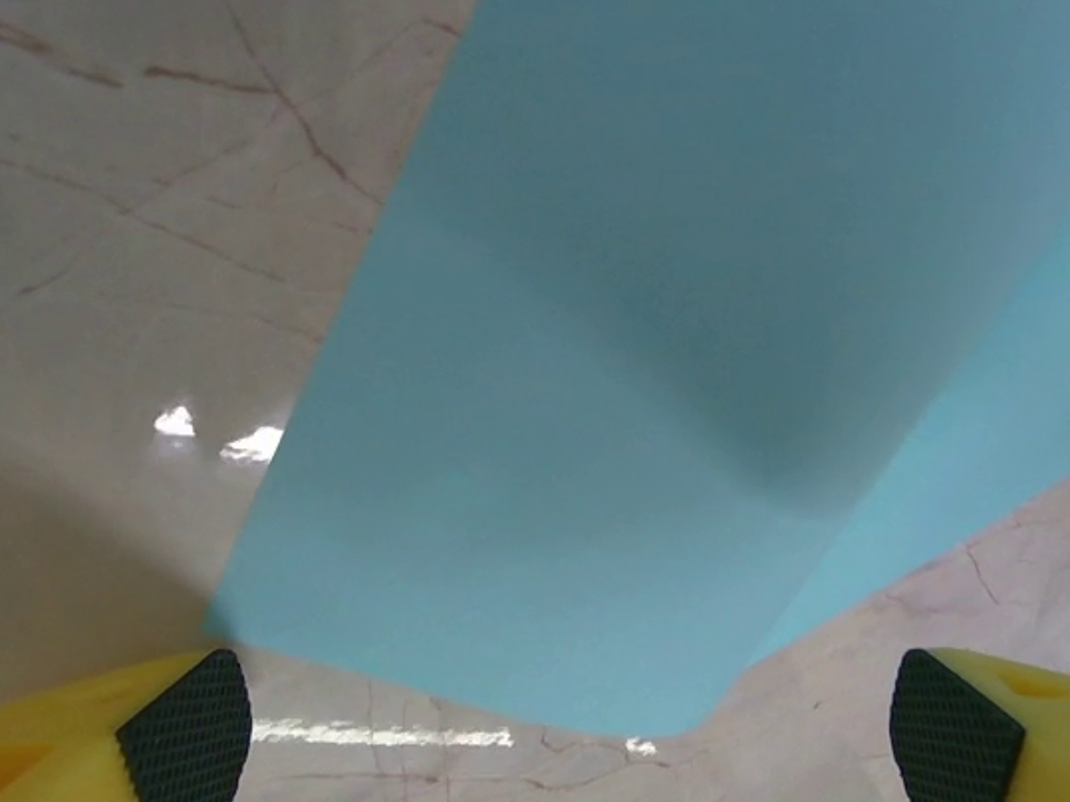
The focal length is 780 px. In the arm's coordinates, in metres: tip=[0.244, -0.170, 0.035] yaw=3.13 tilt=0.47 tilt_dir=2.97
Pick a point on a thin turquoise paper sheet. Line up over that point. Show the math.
Thin turquoise paper sheet: at (791, 243)
Where the gripper would land: (501, 585)
Gap right in the picture ≈ 0.041 m
Gap up in the picture ≈ 0.043 m
Picture right, in the arm's axes = (cos(yaw), sin(yaw)) = (cos(3.13), sin(3.13)) = (-1.000, 0.012)
Picture up, in the arm's axes = (-sin(yaw), cos(yaw)) = (-0.012, -1.000)
Move = gap right · picture right + gap up · picture up = 0.041 · (-1.000, 0.012) + 0.043 · (-0.012, -1.000) = (-0.042, -0.043) m
Goal = tip + move = (0.244, -0.170) + (-0.042, -0.043) = (0.202, -0.213) m
Distance to move = √((-0.042)² + (-0.043)²) = 0.060 m
Lined up already (within 0.02 m)? 0.060 ≥ 0.02, so no
